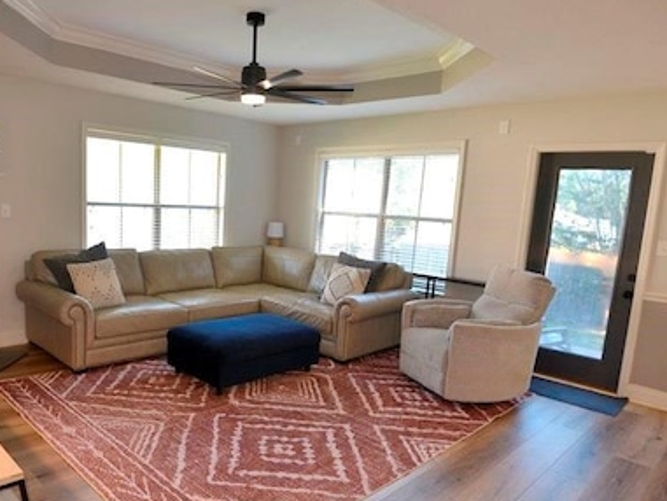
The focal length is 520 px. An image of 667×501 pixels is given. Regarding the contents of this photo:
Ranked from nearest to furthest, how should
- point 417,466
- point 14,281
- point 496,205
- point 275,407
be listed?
point 417,466 < point 275,407 < point 14,281 < point 496,205

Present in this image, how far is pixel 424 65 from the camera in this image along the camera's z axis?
4621 millimetres

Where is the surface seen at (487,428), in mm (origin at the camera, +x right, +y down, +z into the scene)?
(992, 1184, 3544)

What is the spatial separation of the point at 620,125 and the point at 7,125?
494cm

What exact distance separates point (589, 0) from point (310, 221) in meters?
4.14

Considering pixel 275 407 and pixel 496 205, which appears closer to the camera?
pixel 275 407

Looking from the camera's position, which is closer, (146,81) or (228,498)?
(228,498)

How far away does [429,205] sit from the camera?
5.50m

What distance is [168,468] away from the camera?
255 centimetres

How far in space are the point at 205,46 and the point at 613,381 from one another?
426cm

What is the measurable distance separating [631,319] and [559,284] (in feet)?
1.92

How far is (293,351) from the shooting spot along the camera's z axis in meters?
4.02

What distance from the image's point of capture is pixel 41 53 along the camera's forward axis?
11.5 ft

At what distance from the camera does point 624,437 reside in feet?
12.0

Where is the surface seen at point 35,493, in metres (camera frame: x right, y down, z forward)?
(-1.41, 1.15, 2.20)

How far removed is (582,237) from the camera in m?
4.67

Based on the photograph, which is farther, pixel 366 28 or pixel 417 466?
pixel 366 28

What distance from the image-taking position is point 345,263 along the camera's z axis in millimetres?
5219

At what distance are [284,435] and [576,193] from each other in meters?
3.20

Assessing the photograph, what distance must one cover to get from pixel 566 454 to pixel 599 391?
144cm

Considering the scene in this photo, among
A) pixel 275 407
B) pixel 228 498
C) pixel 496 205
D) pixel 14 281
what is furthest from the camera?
pixel 496 205

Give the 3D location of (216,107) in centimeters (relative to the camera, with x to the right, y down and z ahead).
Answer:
(-127, -151, 548)

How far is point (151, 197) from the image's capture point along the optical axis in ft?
17.4
